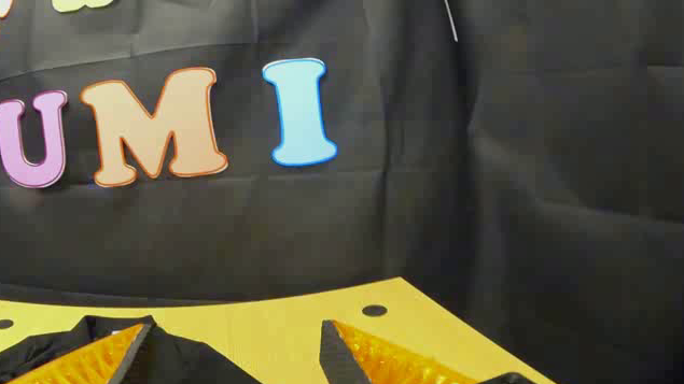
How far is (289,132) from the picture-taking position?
33.18 inches

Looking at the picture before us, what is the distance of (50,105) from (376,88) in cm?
87.0

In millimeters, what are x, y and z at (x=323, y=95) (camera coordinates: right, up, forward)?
(-35, 271, 854)

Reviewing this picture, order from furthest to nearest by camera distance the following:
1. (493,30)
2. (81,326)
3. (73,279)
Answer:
(493,30), (73,279), (81,326)

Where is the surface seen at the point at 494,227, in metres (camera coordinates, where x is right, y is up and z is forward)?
(0.434, -0.104, 0.920)

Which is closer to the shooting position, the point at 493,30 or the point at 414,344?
the point at 414,344

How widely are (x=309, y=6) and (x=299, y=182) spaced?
0.532m

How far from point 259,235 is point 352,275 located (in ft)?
0.890

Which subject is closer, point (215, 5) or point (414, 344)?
point (414, 344)

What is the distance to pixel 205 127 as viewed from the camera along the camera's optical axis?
0.795 m

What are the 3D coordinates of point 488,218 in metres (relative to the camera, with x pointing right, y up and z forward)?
(0.418, -0.079, 0.936)

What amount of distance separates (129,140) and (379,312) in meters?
0.736

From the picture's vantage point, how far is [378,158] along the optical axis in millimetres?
891

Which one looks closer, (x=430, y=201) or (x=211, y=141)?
(x=211, y=141)

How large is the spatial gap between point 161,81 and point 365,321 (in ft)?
2.558

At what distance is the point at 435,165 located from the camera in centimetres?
93.3

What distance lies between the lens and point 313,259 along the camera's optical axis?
2.870ft

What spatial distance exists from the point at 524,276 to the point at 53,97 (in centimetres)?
137.6

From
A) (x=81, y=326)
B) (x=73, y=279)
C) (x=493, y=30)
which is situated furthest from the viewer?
(x=493, y=30)

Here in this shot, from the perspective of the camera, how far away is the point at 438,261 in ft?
3.159

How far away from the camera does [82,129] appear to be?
71.4 cm

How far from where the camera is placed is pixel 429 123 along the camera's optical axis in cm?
92.2

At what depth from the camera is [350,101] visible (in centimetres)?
86.9
